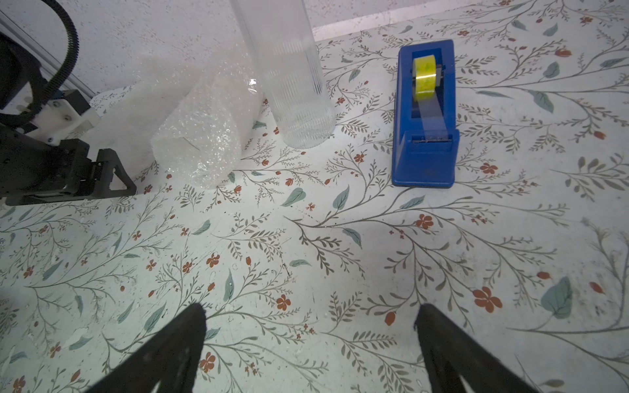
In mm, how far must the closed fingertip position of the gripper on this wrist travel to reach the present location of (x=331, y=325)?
128

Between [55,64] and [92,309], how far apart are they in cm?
69.2

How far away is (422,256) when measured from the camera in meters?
0.213

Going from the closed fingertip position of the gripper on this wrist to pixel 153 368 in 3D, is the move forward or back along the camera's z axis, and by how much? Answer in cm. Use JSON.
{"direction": "back", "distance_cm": 2.9}

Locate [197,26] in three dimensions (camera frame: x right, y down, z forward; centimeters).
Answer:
(-26.0, -35.1, 49.7)

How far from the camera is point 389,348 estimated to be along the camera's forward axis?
0.609 feet

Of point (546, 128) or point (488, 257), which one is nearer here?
point (488, 257)

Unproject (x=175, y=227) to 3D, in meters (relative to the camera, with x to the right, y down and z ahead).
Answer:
(-0.193, 0.045, 0.311)

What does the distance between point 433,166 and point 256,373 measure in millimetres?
247

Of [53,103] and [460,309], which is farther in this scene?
[53,103]

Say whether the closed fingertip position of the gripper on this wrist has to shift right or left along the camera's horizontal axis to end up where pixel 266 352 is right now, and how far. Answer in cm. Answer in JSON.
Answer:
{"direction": "left", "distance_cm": 4.3}

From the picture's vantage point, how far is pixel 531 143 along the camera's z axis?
23.7cm

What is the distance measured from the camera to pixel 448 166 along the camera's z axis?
0.694 ft

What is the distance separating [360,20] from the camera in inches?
17.76

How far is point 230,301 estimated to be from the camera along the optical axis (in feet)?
0.786

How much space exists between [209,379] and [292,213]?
172mm

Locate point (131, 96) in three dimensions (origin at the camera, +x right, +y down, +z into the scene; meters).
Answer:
(-0.465, -0.232, 0.565)

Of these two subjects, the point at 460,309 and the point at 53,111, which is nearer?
the point at 460,309

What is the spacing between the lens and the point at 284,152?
1.075 feet

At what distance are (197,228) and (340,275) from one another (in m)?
0.203

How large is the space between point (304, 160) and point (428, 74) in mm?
171

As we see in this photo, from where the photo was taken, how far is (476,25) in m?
0.355

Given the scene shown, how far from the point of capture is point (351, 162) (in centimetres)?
28.7

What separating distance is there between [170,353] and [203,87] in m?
0.310

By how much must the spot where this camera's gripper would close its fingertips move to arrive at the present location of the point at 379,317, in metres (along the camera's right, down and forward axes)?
(0.060, 0.055, 0.103)

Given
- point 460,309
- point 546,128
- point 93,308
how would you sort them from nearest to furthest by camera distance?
point 460,309, point 546,128, point 93,308

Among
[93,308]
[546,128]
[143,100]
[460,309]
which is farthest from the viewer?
[143,100]
